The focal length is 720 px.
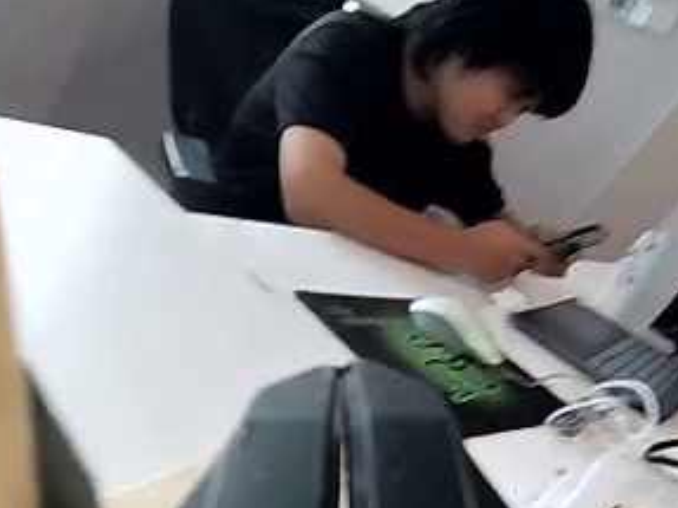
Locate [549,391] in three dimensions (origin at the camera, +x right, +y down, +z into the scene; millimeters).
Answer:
(240, 156, 806)

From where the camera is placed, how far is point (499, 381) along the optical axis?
2.528 feet

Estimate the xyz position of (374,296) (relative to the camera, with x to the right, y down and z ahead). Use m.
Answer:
(0.042, 0.051, 0.839)

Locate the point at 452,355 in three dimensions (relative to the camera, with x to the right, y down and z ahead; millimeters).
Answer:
(124, 112, 777)

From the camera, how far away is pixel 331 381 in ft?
0.296

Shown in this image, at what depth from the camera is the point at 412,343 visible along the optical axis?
76.0 cm

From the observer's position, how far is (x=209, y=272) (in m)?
0.693

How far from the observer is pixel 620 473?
491mm

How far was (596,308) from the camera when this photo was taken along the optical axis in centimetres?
126.0

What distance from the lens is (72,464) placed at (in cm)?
15.9

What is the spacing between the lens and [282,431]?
0.247 feet

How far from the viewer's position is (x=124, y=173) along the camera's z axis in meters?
0.827
